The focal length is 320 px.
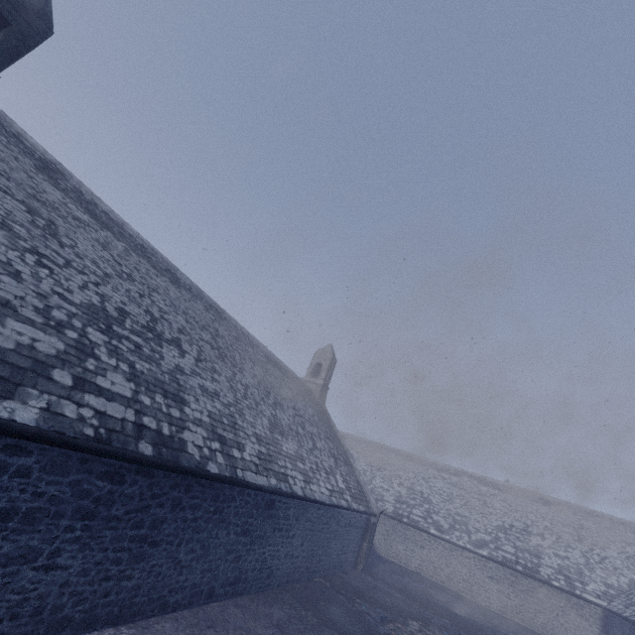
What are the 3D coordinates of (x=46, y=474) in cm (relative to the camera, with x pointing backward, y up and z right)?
(-481, -238, -411)

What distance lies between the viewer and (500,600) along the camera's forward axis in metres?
21.5

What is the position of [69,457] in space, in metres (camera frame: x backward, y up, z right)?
(-5.07, -2.24, -3.95)

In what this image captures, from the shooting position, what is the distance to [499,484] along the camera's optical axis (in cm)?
2988

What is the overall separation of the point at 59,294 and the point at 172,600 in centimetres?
712

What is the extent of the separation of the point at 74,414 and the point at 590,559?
108ft

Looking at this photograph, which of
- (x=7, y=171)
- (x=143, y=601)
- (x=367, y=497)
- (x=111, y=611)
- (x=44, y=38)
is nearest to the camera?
(x=111, y=611)

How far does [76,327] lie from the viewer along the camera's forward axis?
6.41m

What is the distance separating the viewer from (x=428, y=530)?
25.0 meters

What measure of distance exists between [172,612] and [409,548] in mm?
23668

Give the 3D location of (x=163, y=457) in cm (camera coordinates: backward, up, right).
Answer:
(-636, -281, -309)

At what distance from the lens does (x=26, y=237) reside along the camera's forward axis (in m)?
6.78

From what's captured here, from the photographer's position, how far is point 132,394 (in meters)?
6.65

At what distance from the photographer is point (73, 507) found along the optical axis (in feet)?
17.0

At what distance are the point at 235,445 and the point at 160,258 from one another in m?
8.05

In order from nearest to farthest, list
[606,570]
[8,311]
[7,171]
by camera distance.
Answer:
[8,311]
[7,171]
[606,570]

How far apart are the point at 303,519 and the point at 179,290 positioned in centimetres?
1007

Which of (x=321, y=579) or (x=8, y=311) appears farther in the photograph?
(x=321, y=579)

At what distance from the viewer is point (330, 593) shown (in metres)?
12.3

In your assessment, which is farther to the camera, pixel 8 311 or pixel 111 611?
pixel 111 611

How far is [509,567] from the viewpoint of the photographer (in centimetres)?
2211

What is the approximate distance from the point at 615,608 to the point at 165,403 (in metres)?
28.1
